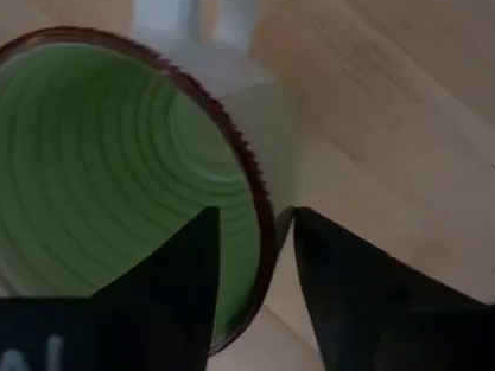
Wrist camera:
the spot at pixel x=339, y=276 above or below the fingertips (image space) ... below
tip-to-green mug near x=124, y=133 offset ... 0.050 m left, 0.015 m up, 0.045 m forward
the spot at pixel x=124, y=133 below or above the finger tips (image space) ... above
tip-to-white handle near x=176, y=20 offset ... 0.023 m left, 0.056 m up, 0.006 m forward
